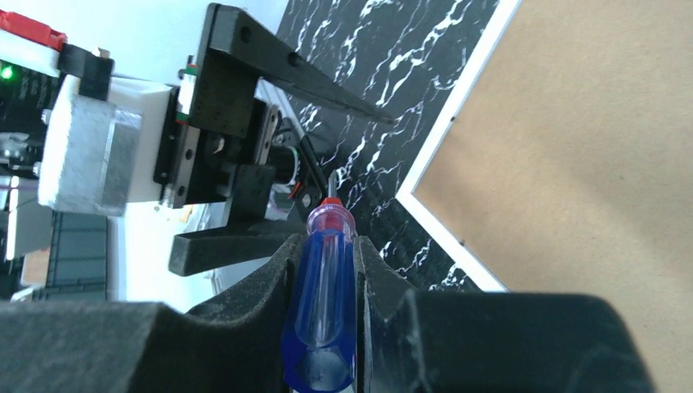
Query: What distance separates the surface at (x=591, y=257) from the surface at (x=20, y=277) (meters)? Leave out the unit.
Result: 2.656
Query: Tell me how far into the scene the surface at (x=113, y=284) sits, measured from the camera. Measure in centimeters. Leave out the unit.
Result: 216.8
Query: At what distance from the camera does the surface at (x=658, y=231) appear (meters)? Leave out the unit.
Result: 0.207
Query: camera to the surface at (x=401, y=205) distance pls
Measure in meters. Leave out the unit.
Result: 0.394
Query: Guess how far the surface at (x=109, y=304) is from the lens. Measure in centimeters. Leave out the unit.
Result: 3.4
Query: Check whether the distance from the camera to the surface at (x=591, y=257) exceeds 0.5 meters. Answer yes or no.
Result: No.
